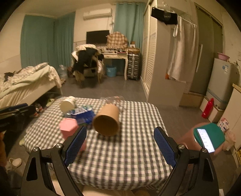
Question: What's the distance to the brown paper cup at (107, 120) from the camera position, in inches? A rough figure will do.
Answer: 14

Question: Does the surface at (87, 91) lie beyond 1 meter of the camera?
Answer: Yes

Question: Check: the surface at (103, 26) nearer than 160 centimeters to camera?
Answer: No

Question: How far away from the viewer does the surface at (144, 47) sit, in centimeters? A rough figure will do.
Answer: 203

